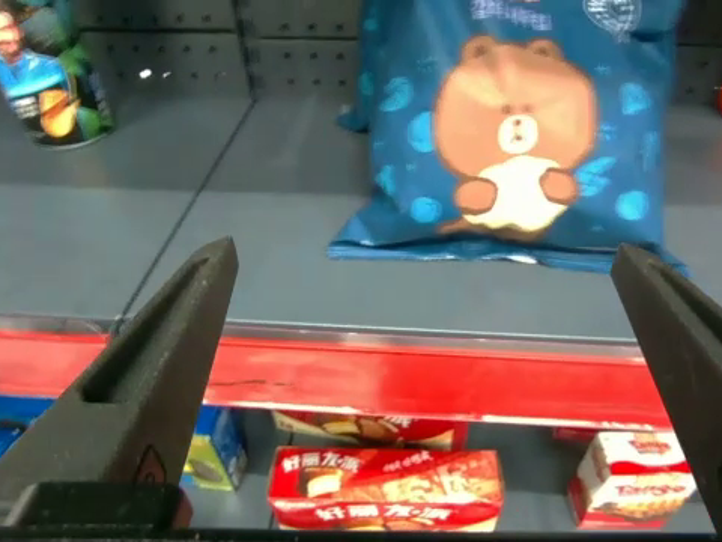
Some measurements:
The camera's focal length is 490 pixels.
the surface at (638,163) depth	10 in
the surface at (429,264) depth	12 in
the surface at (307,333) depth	11 in
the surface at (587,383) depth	10 in
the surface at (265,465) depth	25 in
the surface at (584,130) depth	10 in
